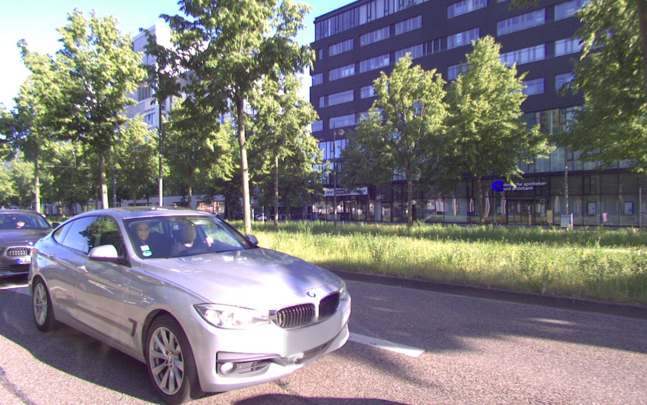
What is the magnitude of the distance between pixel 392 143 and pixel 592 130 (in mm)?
8798

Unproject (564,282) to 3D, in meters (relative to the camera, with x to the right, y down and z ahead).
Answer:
(3.71, 1.20, 6.37)

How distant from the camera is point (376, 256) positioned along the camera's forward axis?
836 centimetres

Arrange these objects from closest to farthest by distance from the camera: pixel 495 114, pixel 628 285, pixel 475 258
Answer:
pixel 628 285
pixel 475 258
pixel 495 114

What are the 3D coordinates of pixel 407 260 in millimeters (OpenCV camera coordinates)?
(1685, 1150, 8199)

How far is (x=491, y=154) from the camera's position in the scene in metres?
28.5

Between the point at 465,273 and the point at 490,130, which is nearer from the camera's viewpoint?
the point at 465,273

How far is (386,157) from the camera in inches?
924

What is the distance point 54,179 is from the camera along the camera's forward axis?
5247 centimetres

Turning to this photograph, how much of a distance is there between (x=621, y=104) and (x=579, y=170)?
25.2 meters

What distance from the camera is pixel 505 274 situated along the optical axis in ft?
22.6

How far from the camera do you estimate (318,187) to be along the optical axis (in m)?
40.4

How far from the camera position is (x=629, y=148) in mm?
24738

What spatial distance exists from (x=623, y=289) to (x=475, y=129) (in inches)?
892

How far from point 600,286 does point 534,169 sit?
38593mm

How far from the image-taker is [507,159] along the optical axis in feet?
99.3

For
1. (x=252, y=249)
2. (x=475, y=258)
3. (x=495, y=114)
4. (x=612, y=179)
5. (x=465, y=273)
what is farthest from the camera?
(x=612, y=179)

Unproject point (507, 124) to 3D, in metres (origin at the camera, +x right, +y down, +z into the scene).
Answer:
(13.18, -5.46, 29.60)

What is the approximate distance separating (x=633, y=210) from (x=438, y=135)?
2596cm

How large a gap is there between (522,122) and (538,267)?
25.1 meters

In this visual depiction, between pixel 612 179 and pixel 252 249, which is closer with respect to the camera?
pixel 252 249

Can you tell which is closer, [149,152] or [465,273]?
[465,273]

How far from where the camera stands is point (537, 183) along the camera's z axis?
130 feet
